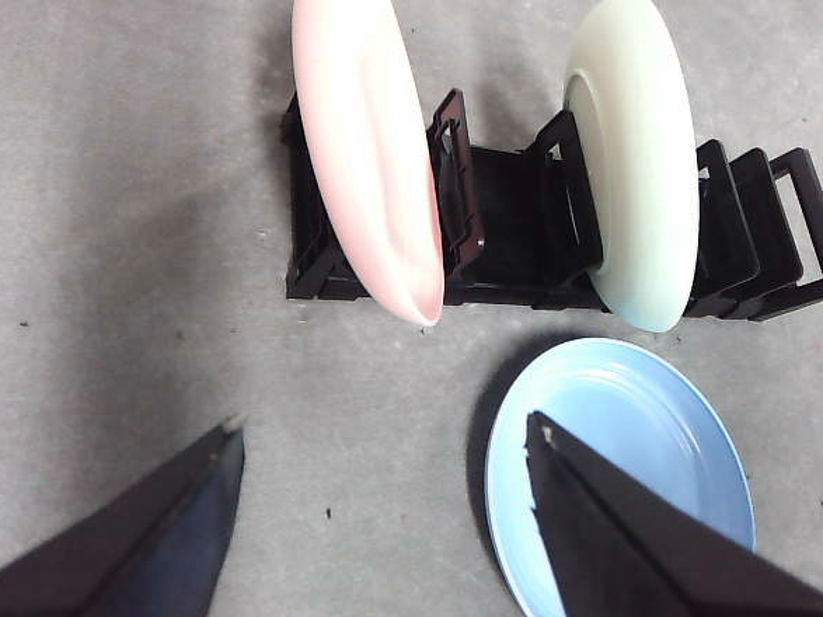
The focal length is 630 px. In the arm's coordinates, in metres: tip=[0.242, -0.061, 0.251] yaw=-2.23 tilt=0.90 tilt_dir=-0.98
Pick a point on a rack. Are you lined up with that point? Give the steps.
Rack: pixel (504, 223)
Going straight down, the gripper lands at: (218, 544)
Offset right in the image: about 0.167 m
Offset up in the image: about 0.208 m
Image right, in the arm's axes = (cos(yaw), sin(yaw)) = (cos(-2.23), sin(-2.23)) = (-0.612, -0.790)
Image up, in the arm's axes = (-sin(yaw), cos(yaw)) = (0.790, -0.612)
Move = offset right * image right + offset up * image up = 0.167 * (-0.612, -0.790) + 0.208 * (0.790, -0.612) = (0.062, -0.259) m
Target = tip + move = (0.242, -0.061) + (0.062, -0.259) = (0.304, -0.320) m
Distance to move = sqrt(0.062^2 + (-0.259)^2) = 0.266 m
Lined up (within 0.02 m)? 0.266 >= 0.02, so no
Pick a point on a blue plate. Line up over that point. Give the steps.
Blue plate: pixel (656, 435)
Going straight down, the gripper lands at: (218, 544)
Offset right in the image: about 0.279 m
Offset up in the image: about 0.074 m
Image right, in the arm's axes = (cos(yaw), sin(yaw)) = (cos(-2.23), sin(-2.23)) = (-0.612, -0.790)
Image up, in the arm's axes = (-sin(yaw), cos(yaw)) = (0.790, -0.612)
Move = offset right * image right + offset up * image up = 0.279 * (-0.612, -0.790) + 0.074 * (0.790, -0.612) = (-0.112, -0.266) m
Target = tip + move = (0.242, -0.061) + (-0.112, -0.266) = (0.130, -0.327) m
Distance to move = sqrt((-0.112)^2 + (-0.266)^2) = 0.289 m
Lined up before the move (within 0.02 m)? 0.289 >= 0.02, so no
